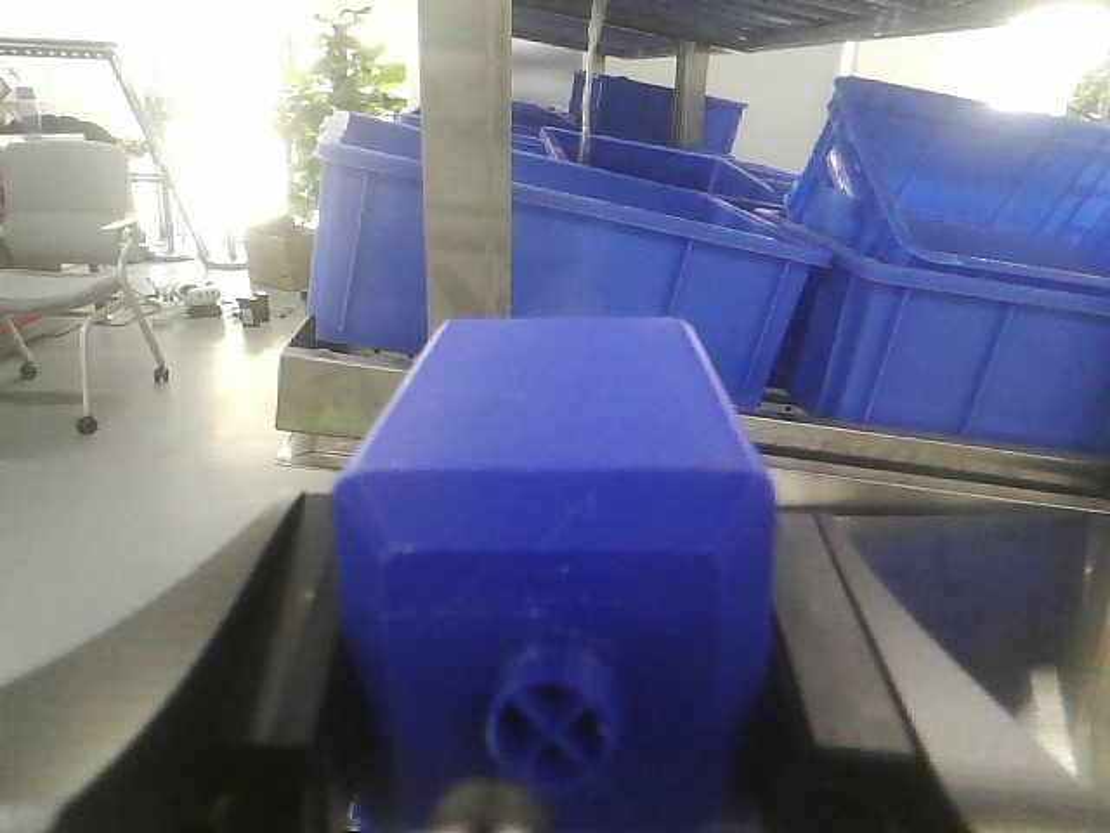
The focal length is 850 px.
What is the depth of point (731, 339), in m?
0.804
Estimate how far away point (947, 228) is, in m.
1.040
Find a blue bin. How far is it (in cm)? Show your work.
Pixel: (557, 502)
Edge pixels: (340, 576), (770, 576)
Size in pixels = 770 - 340 = 430 px
Actual size: about 4.1 cm
Distance = focal length * actual size / size in pixels = 850 * 4.1 / 430 = 8.1 cm
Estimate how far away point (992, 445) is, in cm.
79.0
